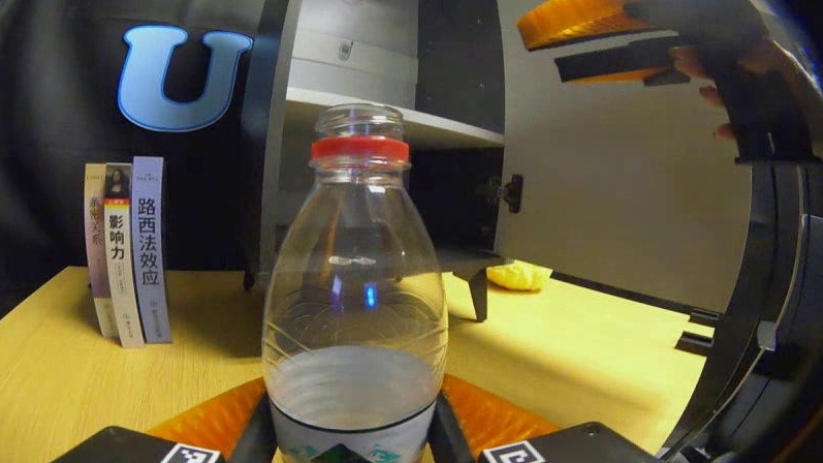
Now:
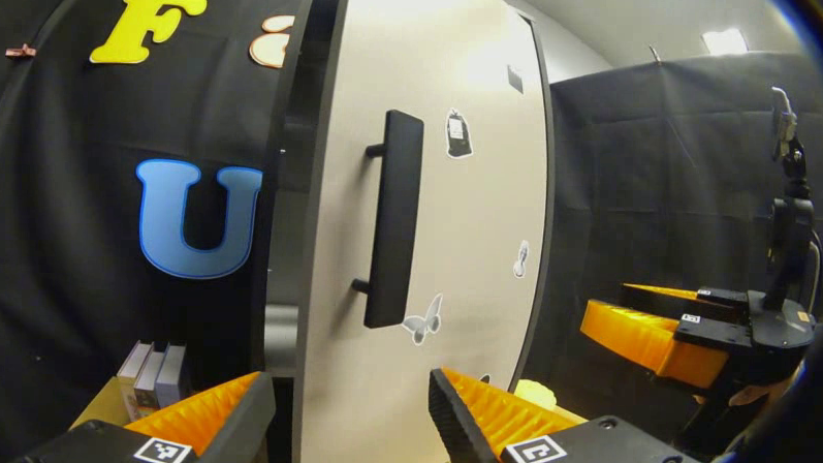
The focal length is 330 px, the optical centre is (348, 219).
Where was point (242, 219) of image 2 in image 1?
[224, 74]
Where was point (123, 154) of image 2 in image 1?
[113, 25]
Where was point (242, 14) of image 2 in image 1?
out of view
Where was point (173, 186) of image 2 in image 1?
[160, 46]
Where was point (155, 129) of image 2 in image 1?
[148, 5]
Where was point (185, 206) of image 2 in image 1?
[169, 63]
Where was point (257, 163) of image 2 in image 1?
[245, 29]
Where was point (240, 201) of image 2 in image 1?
[223, 59]
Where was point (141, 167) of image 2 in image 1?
[130, 33]
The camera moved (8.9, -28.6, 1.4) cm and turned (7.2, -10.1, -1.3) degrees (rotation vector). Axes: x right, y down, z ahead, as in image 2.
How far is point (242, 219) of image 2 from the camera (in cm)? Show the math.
Same point in image 1: (224, 74)
Lens distortion: too large to triangulate
Depth by eye ≈ 72.8 cm
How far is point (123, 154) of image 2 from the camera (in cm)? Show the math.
Same point in image 1: (113, 25)
Lens distortion: too large to triangulate
Depth by eye ≈ 63.3 cm
